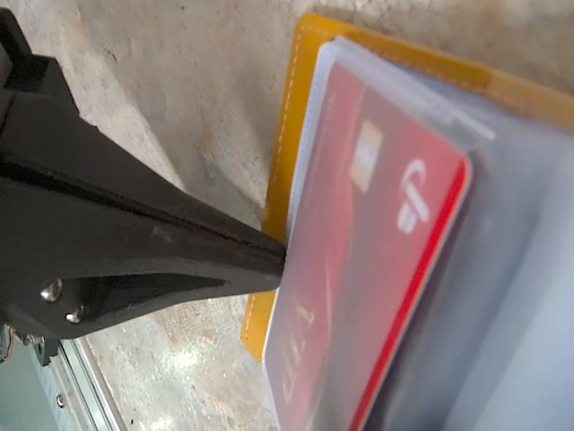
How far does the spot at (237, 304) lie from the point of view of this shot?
around 0.173 m
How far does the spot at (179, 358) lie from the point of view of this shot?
around 0.216 m
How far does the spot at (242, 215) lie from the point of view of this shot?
around 0.161 m
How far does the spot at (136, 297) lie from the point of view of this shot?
around 0.143 m
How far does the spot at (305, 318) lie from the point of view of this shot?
around 0.109 m
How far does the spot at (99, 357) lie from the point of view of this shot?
around 0.298 m
